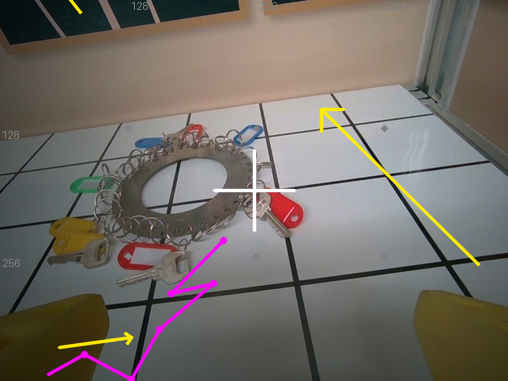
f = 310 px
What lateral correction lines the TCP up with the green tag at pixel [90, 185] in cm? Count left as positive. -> 17.5
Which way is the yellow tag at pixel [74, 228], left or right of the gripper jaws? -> left
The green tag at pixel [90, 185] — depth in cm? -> 32.8
